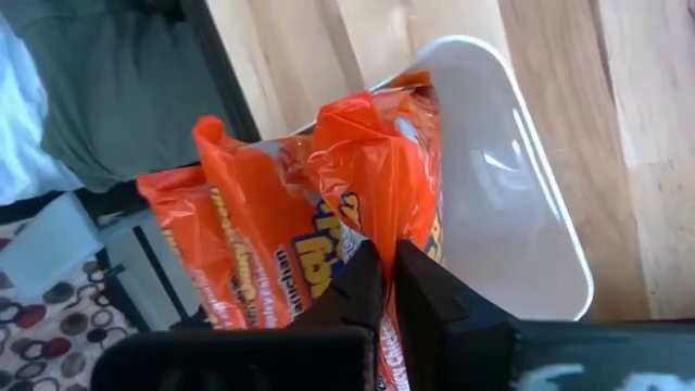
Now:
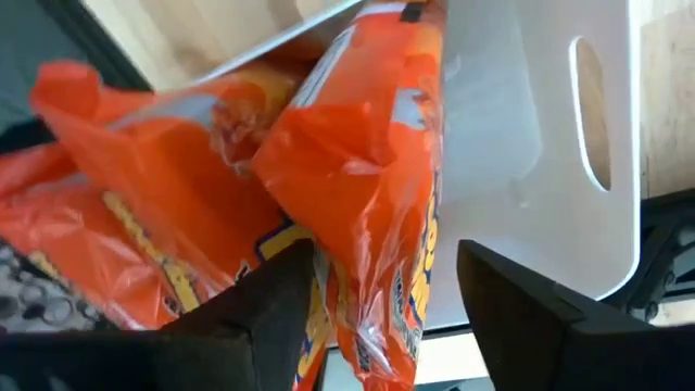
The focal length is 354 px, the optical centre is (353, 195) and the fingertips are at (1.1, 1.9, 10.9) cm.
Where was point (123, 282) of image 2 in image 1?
[208, 257]
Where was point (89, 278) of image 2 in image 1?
[190, 248]
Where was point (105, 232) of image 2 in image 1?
[207, 225]
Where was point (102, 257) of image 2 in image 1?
[200, 236]
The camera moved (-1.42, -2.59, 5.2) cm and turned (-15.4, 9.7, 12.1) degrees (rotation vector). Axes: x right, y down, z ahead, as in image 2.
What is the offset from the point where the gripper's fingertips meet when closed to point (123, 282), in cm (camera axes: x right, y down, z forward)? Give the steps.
In image 1: (208, 257)
Lens distortion: small
Corrected for the turn = (208, 257) rotated by (15.4, -9.7, -12.1) degrees = (144, 200)
Shift in y = 200 - 282 = -82 px
Pixels from centre = 200 - 195 = 5 px
Depth = (focal length * move down - pixels from centre * move ahead) / shift = (354 * (-2.59) - 5 * 5.2) / (-82) = (-916.86 - 26) / (-82) = -942.86 / (-82) = 11.5 cm
Right of the camera = (x - centre x) * depth / focal length = (123 - 353) * 11.5 / 354 = -7.5 cm
Down from the camera = (y - centre y) * depth / focal length = (282 - 195) * 11.5 / 354 = 2.8 cm
From the fingertips = (right, down, depth) - fingertips = (-7.5, 2.8, 11.5) - (1.1, 1.9, 10.9) = (-8.6, 0.9, 0.6) cm
Between the fingers? no
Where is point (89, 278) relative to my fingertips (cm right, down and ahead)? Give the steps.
In image 1: (190, 248)
Lens distortion: small
Corrected for the turn = (190, 248) rotated by (15.4, -9.7, -12.1) degrees = (121, 196)
Shift in y = 196 - 278 = -82 px
Pixels from centre = 196 - 195 = 1 px
Depth = (focal length * move down - pixels from centre * move ahead) / shift = (354 * (-2.59) - 1 * 5.2) / (-82) = (-916.86 - 5.2) / (-82) = -922.06 / (-82) = 11.2 cm
Right of the camera = (x - centre x) * depth / focal length = (89 - 353) * 11.2 / 354 = -8.4 cm
Down from the camera = (y - centre y) * depth / focal length = (278 - 195) * 11.2 / 354 = 2.6 cm
From the fingertips = (right, down, depth) - fingertips = (-8.4, 2.6, 11.2) - (1.1, 1.9, 10.9) = (-9.5, 0.7, 0.3) cm
Between the fingers? no
